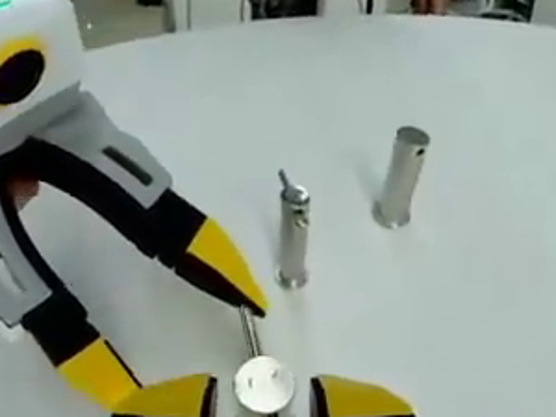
1. which of point column 325, row 54 and point column 317, row 151 does the camera see from farther away
a: point column 325, row 54
b: point column 317, row 151
a
2. What distance is point column 152, row 201 from the camera at?
a: 6.2 inches
b: 3.5 inches
a
3. Guess how far point column 490, row 164 is from the lens.
a: 11.6 inches
b: 58.9 inches
c: 34.3 inches
d: 19.9 inches
a
4. Distance between point column 379, row 221 and point column 325, row 54 please
a: 22.3 inches
b: 47.6 inches
c: 4.9 inches
d: 10.4 inches
d
5. For my depth test, please say which of point column 269, row 414 and point column 379, row 221 is the farther object.
a: point column 269, row 414
b: point column 379, row 221
b
6. What's the distance to point column 429, row 4 from the camera position?
a: 37.2 inches
b: 75.1 inches
c: 18.5 inches
d: 9.2 inches
b
7. How far would I have to move to get from point column 317, row 151 to point column 429, row 4 in a straight line?
a: 83.8 inches
b: 165.1 inches
a
